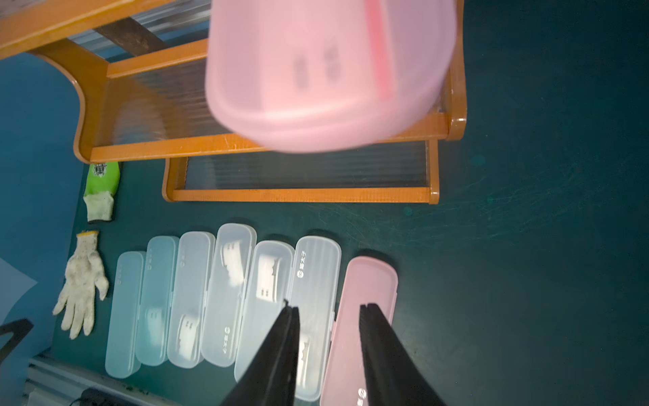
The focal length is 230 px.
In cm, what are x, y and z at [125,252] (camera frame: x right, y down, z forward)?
(-42.0, 10.9, 48.2)

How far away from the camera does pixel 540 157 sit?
0.302 metres

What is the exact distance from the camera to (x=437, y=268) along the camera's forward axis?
0.320m

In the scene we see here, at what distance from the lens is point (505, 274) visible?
29.6 centimetres

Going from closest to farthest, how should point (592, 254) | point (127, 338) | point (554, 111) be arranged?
point (592, 254), point (554, 111), point (127, 338)

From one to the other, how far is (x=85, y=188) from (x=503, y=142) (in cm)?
90.5

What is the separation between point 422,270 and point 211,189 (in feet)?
1.308

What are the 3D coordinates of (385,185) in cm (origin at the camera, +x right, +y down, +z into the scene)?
(9.5, -1.7, 34.6)

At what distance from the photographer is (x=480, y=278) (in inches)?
11.94

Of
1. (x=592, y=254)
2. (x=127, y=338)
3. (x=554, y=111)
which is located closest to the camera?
(x=592, y=254)

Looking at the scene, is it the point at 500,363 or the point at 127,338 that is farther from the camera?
the point at 127,338

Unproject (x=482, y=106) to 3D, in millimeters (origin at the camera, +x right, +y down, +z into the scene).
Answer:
(232, -123, 330)

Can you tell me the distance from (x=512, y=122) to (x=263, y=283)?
43.6 cm

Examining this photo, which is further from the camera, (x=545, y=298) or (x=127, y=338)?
(x=127, y=338)

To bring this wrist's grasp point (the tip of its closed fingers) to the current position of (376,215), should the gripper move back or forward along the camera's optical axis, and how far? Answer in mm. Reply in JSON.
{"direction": "forward", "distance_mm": 260}

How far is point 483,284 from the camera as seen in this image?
0.990 feet

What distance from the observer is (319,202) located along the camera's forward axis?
38.5cm

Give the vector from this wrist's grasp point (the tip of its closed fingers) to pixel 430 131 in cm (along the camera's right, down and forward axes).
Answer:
(8.7, -10.4, 10.1)

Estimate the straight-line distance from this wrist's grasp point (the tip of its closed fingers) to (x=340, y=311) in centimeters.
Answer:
27.1

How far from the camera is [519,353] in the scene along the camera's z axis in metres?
0.281

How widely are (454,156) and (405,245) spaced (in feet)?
0.461

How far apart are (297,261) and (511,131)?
0.358 m

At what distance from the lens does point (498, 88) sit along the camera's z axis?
0.327 metres

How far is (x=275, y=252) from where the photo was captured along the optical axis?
386 millimetres

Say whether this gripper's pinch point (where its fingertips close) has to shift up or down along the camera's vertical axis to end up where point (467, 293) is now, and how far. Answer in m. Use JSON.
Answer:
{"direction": "down", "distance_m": 0.070}

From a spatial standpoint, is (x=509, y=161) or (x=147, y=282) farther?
(x=147, y=282)

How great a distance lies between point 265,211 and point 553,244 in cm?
41.6
